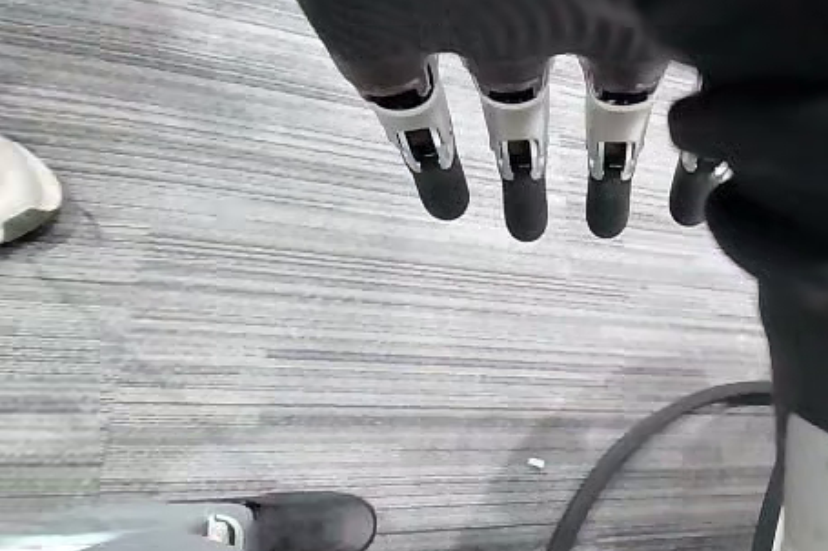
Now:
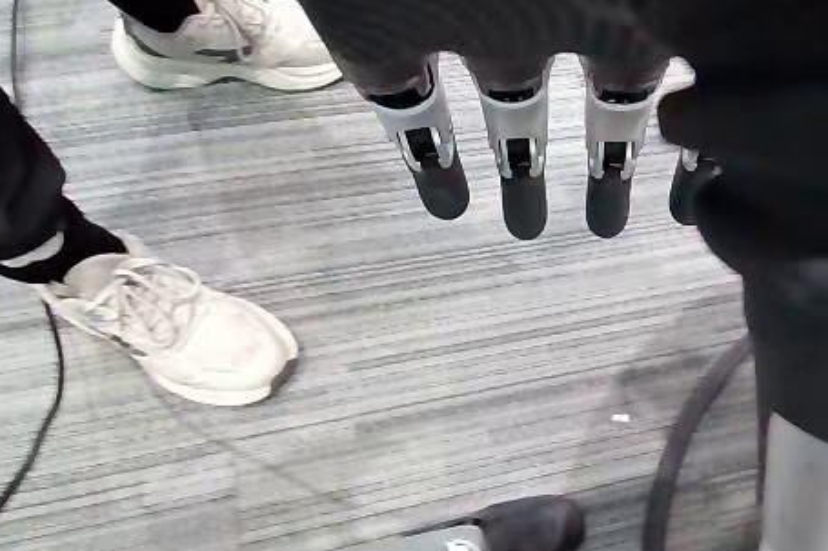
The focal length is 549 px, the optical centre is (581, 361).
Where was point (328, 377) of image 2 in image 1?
[242, 358]
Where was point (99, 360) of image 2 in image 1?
out of view
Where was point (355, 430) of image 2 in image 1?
[259, 420]
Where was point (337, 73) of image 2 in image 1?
[330, 61]
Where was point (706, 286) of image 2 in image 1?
[637, 356]
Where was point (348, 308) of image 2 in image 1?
[283, 292]
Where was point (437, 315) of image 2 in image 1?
[376, 321]
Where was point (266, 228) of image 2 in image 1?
[213, 188]
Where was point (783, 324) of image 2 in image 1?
on the gripper
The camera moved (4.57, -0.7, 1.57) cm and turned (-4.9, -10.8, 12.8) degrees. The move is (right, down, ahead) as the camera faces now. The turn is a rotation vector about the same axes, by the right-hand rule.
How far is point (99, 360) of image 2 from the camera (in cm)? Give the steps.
Same point in image 1: out of view, so can't triangulate
Estimated depth ≈ 58.6 cm
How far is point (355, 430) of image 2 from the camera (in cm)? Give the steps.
Same point in image 1: (259, 420)
Lens distortion: small
Without the rotation = (259, 420) rotated by (4.9, 10.8, -12.8) degrees = (401, 423)
Disparity in x = 401 - 355 = 46 px
Pixels from centre = 401 - 581 = -180 px
Depth = (focal length * move right - pixels from centre * move ahead) / disparity = (549 * 4.57 - (-180) * 1.57) / 46 = (2508.93 - (-282.6)) / 46 = 2791.53 / 46 = 60.7 cm
